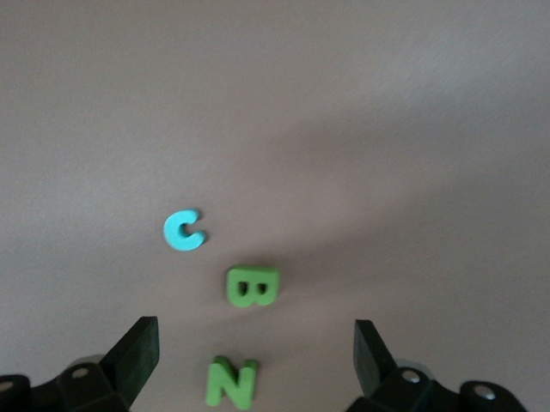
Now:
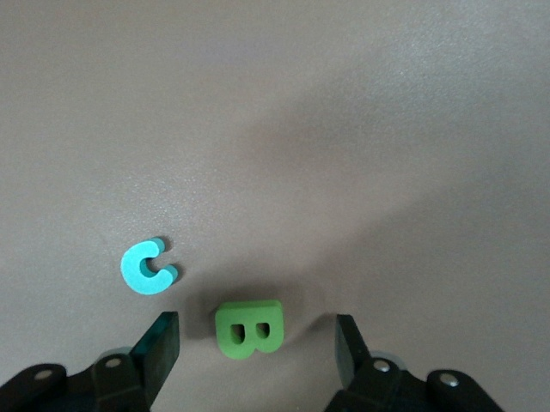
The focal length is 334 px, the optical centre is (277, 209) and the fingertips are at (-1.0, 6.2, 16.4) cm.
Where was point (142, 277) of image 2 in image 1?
[177, 237]
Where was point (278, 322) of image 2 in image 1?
[274, 284]
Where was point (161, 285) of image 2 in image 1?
[191, 245]
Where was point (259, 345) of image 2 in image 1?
[257, 299]
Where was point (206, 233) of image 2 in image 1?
[232, 210]
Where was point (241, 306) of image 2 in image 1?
[248, 269]
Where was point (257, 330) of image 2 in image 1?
[257, 288]
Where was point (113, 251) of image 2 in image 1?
[157, 214]
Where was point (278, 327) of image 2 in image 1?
[273, 288]
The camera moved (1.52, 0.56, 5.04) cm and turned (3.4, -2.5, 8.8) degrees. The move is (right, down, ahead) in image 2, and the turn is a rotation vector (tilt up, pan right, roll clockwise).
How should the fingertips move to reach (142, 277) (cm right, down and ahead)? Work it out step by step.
Same point in image 1: (177, 237)
Lens distortion: small
Without the rotation = (177, 237) rotated by (-3.4, 2.5, -8.8) degrees = (199, 270)
Parallax in x = 199 - 142 = 57 px
Pixels from centre = 199 - 277 = -78 px
Depth = (focal length * move right - pixels from centre * move ahead) / parallax = (334 * 1.52 - (-78) * 5.04) / 57 = (507.68 - (-393.12)) / 57 = 900.8 / 57 = 15.8 cm
Right of the camera = (x - centre x) * depth / focal length = (142 - 277) * 15.8 / 334 = -6.4 cm
Down from the camera = (y - centre y) * depth / focal length = (277 - 209) * 15.8 / 334 = 3.2 cm
From the fingertips = (right, down, depth) - fingertips = (-6.4, 3.2, 15.8) - (-1.0, 6.2, 16.4) = (-5.4, -3.0, -0.6) cm
Would closing now pinch that exact spot? no
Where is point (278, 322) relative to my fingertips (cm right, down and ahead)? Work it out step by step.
Same point in image 1: (274, 284)
Lens distortion: small
Without the rotation = (274, 284) rotated by (-3.4, 2.5, -8.8) degrees = (302, 304)
Parallax in x = 302 - 278 = 24 px
Pixels from centre = 302 - 277 = 25 px
Depth = (focal length * move right - pixels from centre * move ahead) / parallax = (334 * 1.52 - 25 * 5.04) / 24 = (507.68 - 126) / 24 = 381.68 / 24 = 15.9 cm
Right of the camera = (x - centre x) * depth / focal length = (278 - 277) * 15.9 / 334 = 0.0 cm
Down from the camera = (y - centre y) * depth / focal length = (322 - 209) * 15.9 / 334 = 5.4 cm
From the fingertips = (right, down, depth) - fingertips = (0.0, 5.4, 15.9) - (-1.0, 6.2, 16.4) = (1.0, -0.8, -0.5) cm
Would closing now pinch that exact spot? yes
